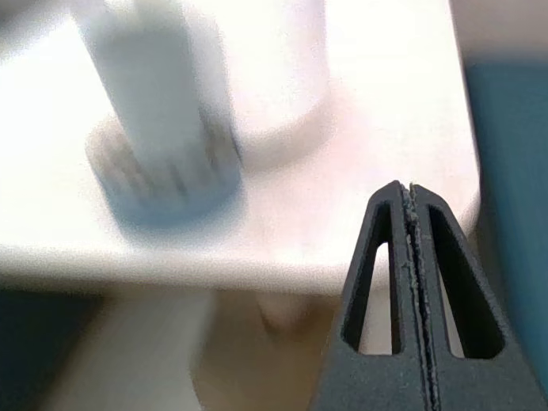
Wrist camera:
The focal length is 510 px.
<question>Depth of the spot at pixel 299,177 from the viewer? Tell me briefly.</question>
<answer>Roughly 48.0 centimetres from the viewpoint.</answer>
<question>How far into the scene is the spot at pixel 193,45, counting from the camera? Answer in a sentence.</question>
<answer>The depth is 42.6 centimetres.</answer>
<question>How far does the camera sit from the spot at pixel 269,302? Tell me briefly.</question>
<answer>Approximately 118.7 centimetres.</answer>
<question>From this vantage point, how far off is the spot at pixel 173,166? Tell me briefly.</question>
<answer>42.6 centimetres or so.</answer>
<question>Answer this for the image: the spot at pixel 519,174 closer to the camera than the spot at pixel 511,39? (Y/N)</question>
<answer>Y.</answer>
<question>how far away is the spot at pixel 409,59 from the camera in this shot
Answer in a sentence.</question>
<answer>The camera is 65.2 centimetres from the spot at pixel 409,59.</answer>
